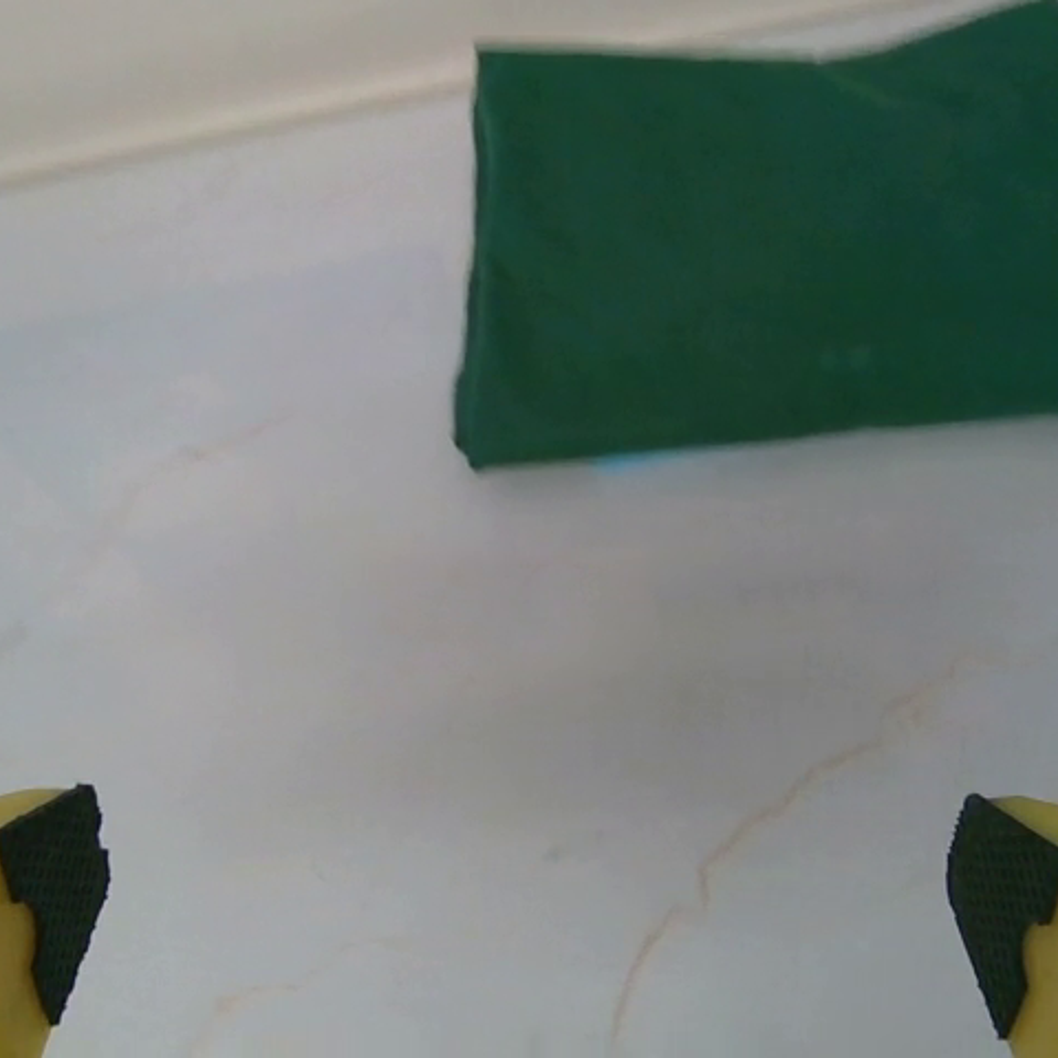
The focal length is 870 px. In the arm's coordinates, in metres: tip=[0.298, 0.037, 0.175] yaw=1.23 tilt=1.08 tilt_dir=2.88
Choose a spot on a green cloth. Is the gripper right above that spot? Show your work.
Green cloth: at (951, 225)
Where the gripper would land: (615, 1003)
Error right in the picture ≈ 0.136 m
Error up in the picture ≈ 0.238 m
Picture right, in the arm's axes = (cos(yaw), sin(yaw)) = (cos(1.23), sin(1.23)) = (0.334, 0.942)
Picture up, in the arm's axes = (-sin(yaw), cos(yaw)) = (-0.942, 0.334)
Move = error right × picture right + error up × picture up = 0.136 × (0.334, 0.942) + 0.238 × (-0.942, 0.334) = (-0.179, 0.208) m
New position = tip + move = (0.298, 0.037) + (-0.179, 0.208) = (0.119, 0.245) m
Length of the move = √((-0.179)² + 0.208²) = 0.274 m
Lined up (within 0.02 m)? 0.274 ≥ 0.02, so no
